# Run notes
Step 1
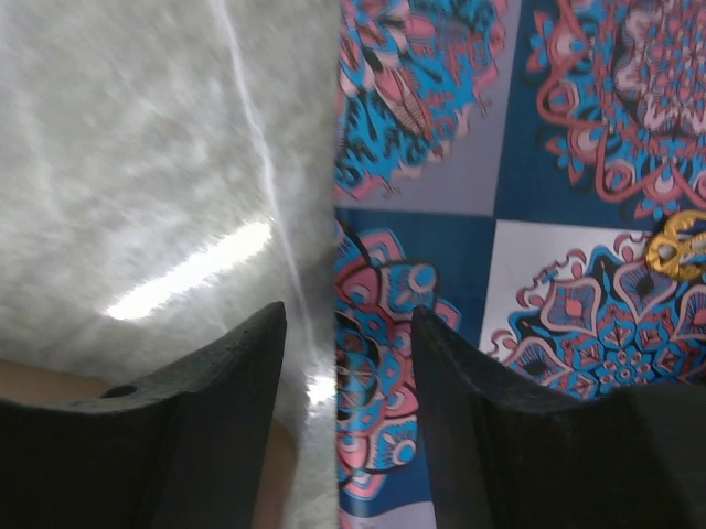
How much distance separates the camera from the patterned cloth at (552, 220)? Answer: Maybe 15.4 centimeters.
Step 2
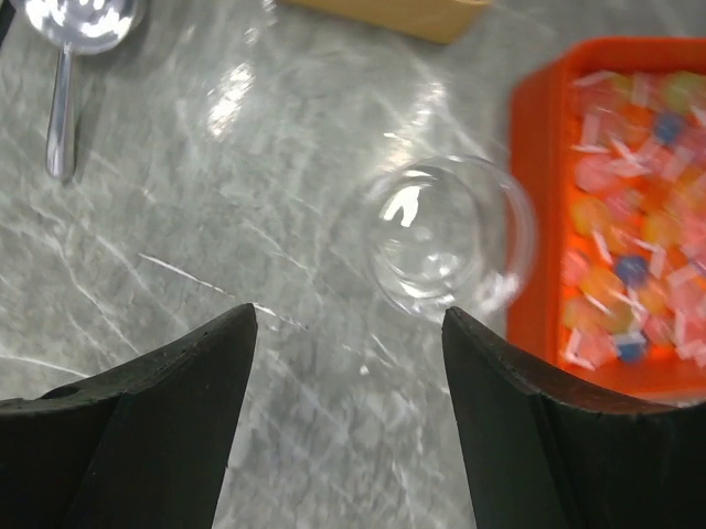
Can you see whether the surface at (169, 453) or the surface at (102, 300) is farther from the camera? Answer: The surface at (102, 300) is the farther one.
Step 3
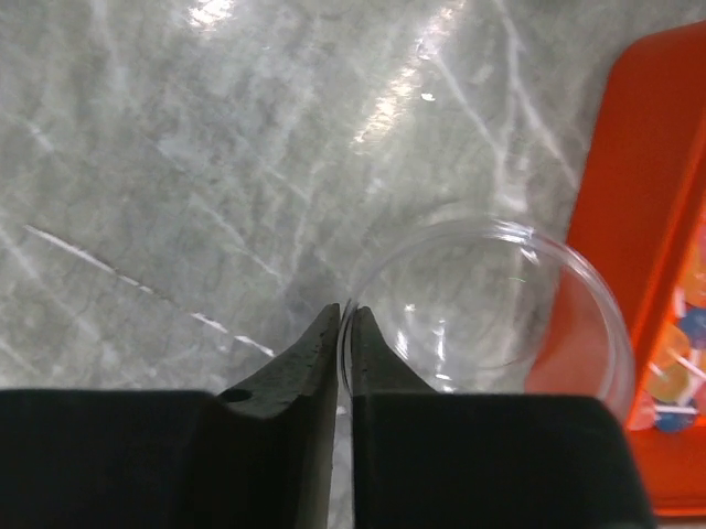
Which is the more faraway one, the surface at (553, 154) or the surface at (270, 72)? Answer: The surface at (553, 154) is farther.
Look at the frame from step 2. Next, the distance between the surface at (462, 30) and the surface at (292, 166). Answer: They're about 11.8 centimeters apart.
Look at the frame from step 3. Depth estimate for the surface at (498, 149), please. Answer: I'd say 17.7 centimeters.
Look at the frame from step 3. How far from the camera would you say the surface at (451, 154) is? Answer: Roughly 17.5 centimeters from the viewpoint.
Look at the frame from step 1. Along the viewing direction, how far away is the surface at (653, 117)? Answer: The surface at (653, 117) sits about 14.7 centimeters away.
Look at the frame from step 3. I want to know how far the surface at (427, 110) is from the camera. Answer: Around 16.8 centimeters.
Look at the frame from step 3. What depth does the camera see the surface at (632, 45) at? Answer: It's 16.9 centimeters away.
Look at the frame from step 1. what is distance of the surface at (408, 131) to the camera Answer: It's roughly 14.6 centimeters from the lens.
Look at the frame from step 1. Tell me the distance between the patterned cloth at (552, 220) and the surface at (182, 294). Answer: Best guess: 13.6 centimeters.
